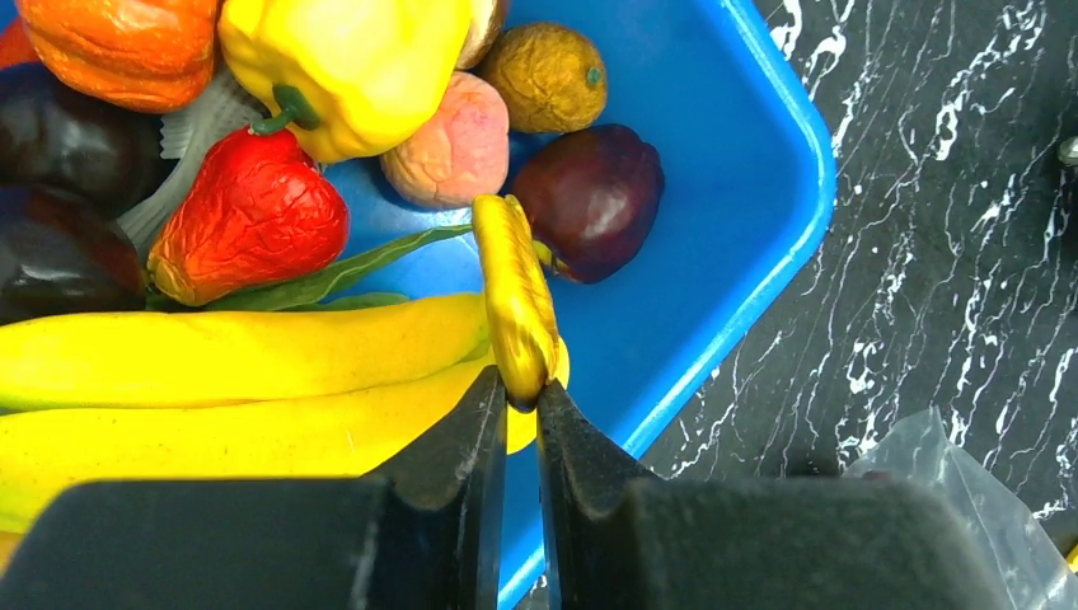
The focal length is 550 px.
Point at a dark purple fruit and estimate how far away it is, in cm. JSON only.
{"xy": [589, 184], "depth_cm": 24.9}
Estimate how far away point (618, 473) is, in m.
0.079
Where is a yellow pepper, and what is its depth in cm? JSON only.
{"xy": [346, 62], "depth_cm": 18.2}
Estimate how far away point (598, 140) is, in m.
0.260
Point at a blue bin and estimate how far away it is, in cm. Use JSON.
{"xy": [708, 95], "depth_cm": 23.2}
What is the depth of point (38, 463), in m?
0.143
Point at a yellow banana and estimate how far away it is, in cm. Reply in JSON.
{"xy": [136, 359], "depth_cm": 16.2}
